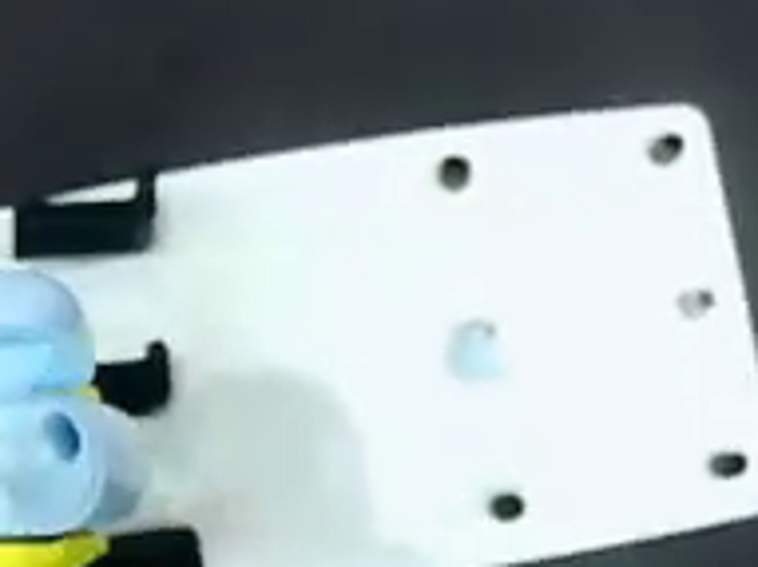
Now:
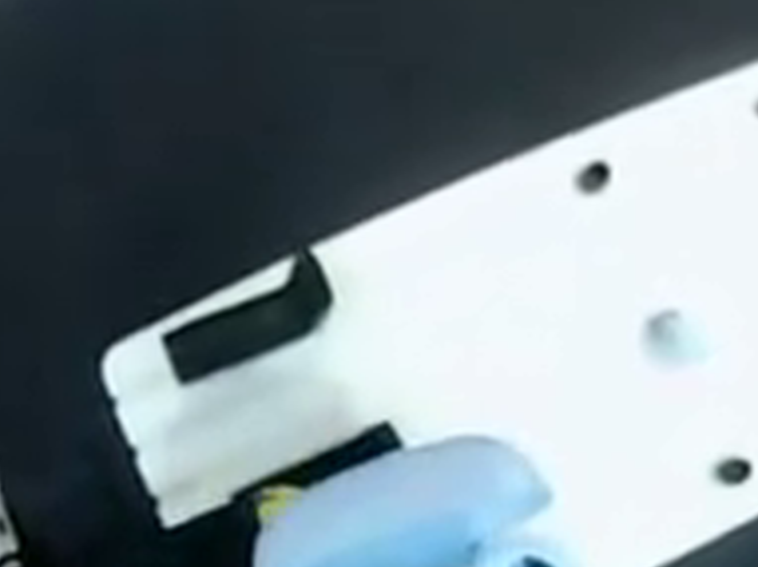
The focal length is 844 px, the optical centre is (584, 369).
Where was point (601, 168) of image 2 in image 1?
[461, 164]
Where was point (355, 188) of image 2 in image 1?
[244, 128]
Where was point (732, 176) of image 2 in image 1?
[599, 209]
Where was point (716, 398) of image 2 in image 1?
[508, 424]
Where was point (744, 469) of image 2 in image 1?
[516, 508]
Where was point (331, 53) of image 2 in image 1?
[262, 0]
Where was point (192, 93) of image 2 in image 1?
[133, 4]
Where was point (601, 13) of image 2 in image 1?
[526, 24]
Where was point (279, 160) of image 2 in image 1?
[181, 84]
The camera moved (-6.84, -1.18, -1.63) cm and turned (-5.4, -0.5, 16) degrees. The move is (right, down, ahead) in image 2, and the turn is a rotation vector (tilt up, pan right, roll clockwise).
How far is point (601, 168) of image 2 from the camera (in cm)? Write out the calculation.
Same point in image 1: (461, 164)
Lens distortion: small
Corrected for the turn = (461, 164) rotated by (5.4, 0.5, -16) degrees = (401, 121)
Parallax in x = 401 - 601 = -200 px
Pixels from centre = 401 - 584 = -183 px
Depth = (focal length × move right - pixels from centre × move ahead) / parallax = (844 × (-6.84) - (-183) × (-1.63)) / (-200) = (-5772.96 - 298.29) / (-200) = -6071.25 / (-200) = 30.4 cm
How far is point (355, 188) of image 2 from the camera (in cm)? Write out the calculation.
Same point in image 1: (244, 128)
Lens distortion: too large to triangulate
Depth ≈ 30.1 cm
